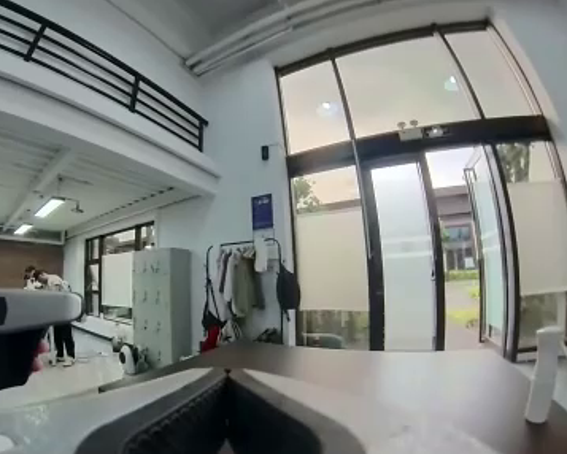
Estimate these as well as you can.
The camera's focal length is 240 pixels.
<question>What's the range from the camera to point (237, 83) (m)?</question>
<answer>3.56</answer>
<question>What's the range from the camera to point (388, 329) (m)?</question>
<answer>2.58</answer>
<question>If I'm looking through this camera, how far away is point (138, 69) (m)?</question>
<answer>2.51</answer>
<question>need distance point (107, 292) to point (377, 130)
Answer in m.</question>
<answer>5.93</answer>
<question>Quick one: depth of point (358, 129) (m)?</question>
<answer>3.05</answer>
